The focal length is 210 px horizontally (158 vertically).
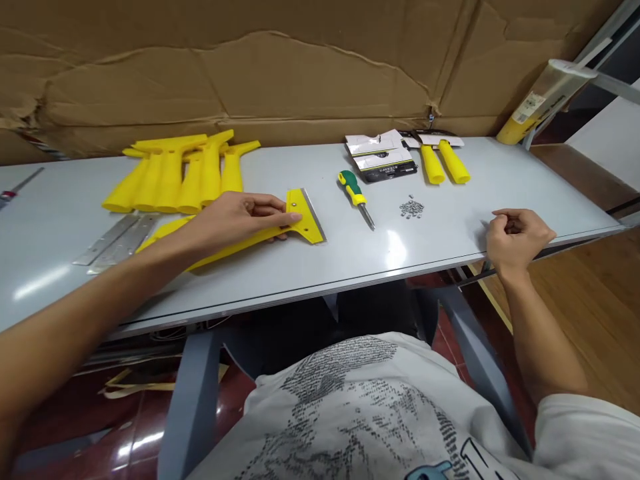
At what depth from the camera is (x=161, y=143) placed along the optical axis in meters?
0.43

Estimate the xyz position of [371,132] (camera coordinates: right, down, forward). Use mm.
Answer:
(107, -299, 432)

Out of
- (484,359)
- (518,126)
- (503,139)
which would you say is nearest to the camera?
(484,359)

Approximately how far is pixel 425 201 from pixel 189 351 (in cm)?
54.9

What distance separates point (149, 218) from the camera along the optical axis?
39.2cm

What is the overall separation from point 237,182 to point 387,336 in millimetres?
468

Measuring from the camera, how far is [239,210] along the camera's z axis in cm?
27.7

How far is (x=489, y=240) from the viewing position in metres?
0.26

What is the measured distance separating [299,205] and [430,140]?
341 millimetres

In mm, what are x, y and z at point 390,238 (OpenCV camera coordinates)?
(107, -4, 310)

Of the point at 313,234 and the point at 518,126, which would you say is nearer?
the point at 313,234

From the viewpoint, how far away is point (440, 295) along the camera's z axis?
44.9 centimetres

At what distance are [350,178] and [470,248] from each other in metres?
0.25

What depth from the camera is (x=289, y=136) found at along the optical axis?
447 millimetres

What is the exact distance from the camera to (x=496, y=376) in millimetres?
302

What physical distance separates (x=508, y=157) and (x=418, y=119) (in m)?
0.23

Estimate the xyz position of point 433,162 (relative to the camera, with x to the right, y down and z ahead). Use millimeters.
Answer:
(212, -196, 362)

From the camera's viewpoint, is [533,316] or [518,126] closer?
[533,316]

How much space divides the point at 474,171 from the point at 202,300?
53.0 cm

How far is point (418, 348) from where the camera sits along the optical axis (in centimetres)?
40.1

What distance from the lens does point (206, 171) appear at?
0.39 m

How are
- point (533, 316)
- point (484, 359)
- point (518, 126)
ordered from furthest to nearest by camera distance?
point (518, 126) → point (484, 359) → point (533, 316)

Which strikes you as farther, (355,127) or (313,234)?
(355,127)
